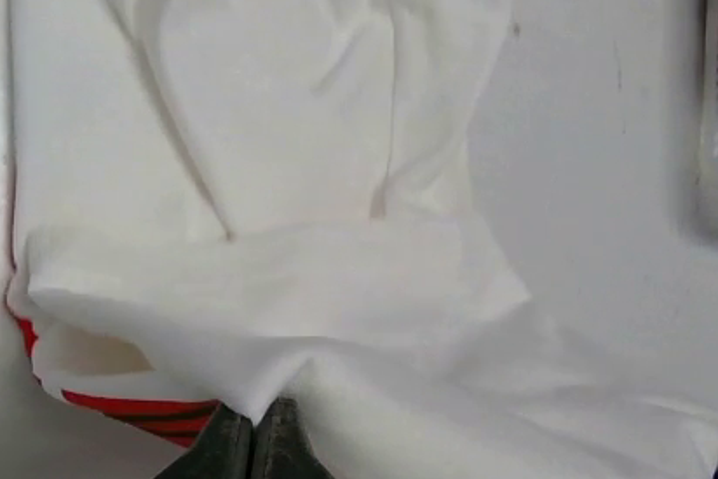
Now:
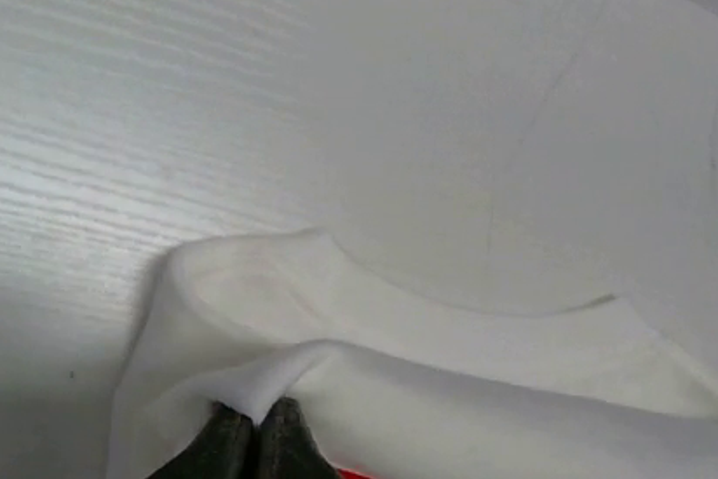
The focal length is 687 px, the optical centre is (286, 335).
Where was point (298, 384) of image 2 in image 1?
moved
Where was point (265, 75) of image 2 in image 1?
out of view
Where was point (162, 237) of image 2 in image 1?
out of view
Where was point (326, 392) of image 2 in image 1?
moved
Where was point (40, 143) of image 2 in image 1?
out of view
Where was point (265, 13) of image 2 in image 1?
out of view
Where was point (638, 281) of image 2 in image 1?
out of view
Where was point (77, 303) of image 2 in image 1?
out of view
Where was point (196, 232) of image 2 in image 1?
out of view
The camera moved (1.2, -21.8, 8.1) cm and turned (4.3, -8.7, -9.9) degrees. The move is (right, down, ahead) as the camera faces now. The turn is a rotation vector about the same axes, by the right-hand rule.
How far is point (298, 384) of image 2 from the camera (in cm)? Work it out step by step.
Same point in image 1: it moved, so can't triangulate
Depth ≈ 15.3 cm
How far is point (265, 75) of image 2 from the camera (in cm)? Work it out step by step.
Same point in image 1: out of view, so can't triangulate
Depth ≈ 22.4 cm
